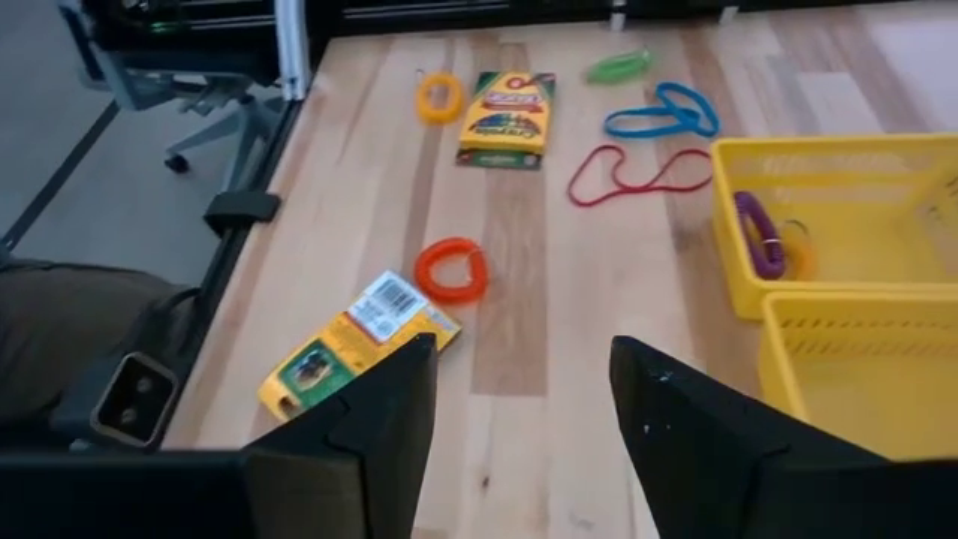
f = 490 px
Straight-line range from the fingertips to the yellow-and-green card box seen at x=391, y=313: 8.4 inches.
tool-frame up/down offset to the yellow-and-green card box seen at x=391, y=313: Down 3.1 inches.
